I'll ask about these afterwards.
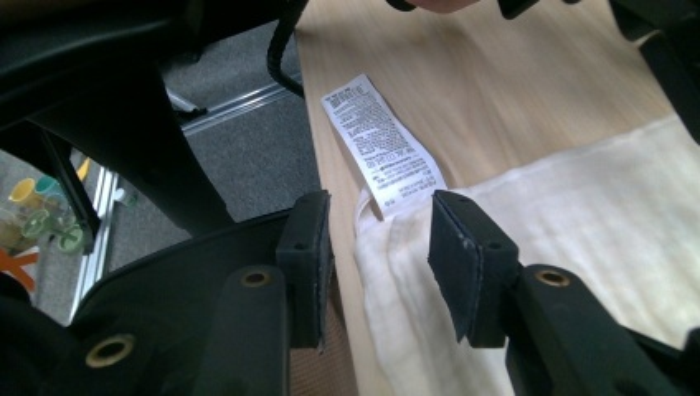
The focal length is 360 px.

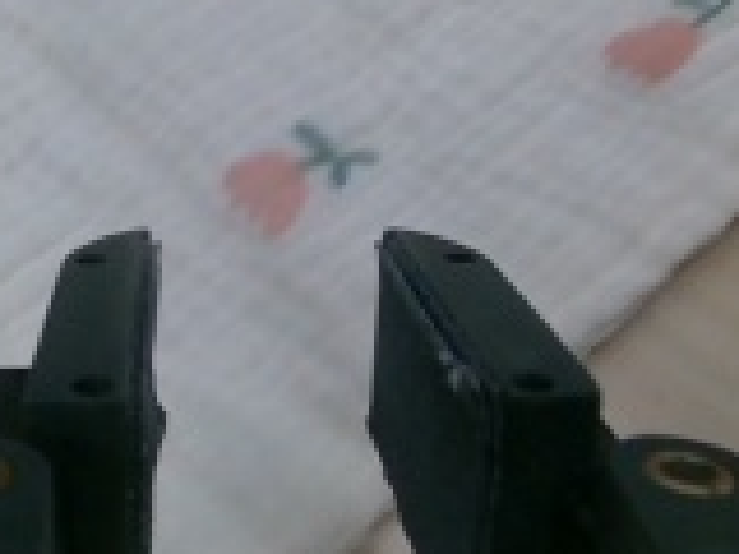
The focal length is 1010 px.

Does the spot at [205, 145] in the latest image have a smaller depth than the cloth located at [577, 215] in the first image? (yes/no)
no
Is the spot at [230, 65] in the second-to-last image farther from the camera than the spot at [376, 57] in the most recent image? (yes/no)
yes
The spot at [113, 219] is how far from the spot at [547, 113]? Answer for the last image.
7.8 cm
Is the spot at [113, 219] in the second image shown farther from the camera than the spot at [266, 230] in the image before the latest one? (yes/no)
no
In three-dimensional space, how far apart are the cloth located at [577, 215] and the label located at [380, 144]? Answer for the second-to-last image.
8.6 cm
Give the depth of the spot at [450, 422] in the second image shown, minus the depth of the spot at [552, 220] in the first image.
-5.3 cm
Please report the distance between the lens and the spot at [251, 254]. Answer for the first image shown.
34.3 cm
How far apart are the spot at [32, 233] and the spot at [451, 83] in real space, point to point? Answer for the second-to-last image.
144.7 cm
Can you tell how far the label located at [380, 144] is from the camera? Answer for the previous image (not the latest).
17.2 cm
